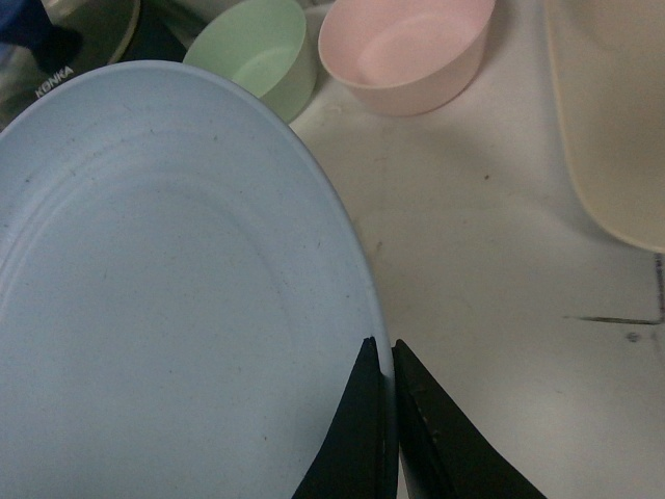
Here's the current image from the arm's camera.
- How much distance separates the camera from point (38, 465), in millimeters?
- About 151 mm from the camera.
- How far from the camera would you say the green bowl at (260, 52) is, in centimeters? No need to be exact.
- Maybe 36 cm.
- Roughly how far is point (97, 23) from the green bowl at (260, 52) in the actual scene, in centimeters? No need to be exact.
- Just about 13 cm.
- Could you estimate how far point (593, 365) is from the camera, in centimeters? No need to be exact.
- Somewhere near 19 cm.
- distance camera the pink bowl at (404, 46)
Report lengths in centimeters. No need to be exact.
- Approximately 31 cm.
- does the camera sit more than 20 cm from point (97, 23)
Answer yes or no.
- yes
